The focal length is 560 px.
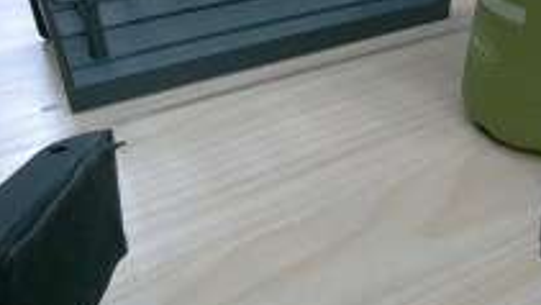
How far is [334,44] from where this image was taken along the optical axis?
31.2 centimetres

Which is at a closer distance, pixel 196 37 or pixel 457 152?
pixel 457 152

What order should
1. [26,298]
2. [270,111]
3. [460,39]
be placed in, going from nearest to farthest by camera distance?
[26,298]
[270,111]
[460,39]

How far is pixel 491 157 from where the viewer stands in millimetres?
223

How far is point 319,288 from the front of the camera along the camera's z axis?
0.172 meters

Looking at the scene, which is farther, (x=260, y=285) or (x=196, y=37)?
(x=196, y=37)

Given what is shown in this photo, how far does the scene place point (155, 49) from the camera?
274 mm

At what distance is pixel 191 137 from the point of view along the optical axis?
0.241 metres

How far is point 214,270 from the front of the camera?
0.587ft

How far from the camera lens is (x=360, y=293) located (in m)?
0.170

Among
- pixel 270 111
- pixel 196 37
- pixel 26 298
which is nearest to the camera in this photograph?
pixel 26 298

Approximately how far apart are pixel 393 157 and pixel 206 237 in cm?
8.3

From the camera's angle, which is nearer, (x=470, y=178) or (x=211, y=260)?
(x=211, y=260)

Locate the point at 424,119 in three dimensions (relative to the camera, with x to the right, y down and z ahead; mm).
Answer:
(70, -15, 248)

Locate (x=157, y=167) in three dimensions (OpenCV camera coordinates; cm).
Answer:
(-4.4, 0.6, 22.4)

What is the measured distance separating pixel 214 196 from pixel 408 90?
0.382 ft

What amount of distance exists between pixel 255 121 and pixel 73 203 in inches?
6.76

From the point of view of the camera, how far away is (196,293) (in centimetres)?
17.2

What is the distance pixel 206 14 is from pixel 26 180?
0.230 meters

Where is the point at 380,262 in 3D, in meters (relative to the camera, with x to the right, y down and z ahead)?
(0.035, 0.035, 0.179)

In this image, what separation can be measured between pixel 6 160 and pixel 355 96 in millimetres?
156

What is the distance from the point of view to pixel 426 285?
0.561 feet

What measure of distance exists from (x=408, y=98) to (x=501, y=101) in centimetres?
5.4
